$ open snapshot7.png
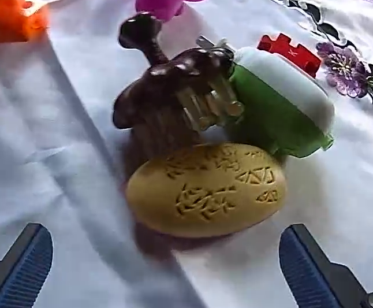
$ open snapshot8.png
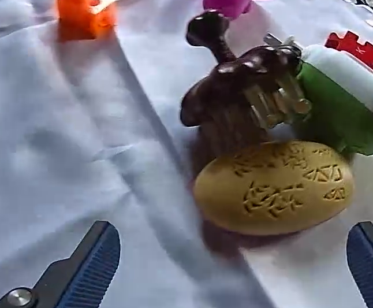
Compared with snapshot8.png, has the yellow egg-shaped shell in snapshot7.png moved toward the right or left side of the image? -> left
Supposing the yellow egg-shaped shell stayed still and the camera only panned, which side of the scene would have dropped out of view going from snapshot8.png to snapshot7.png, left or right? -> left
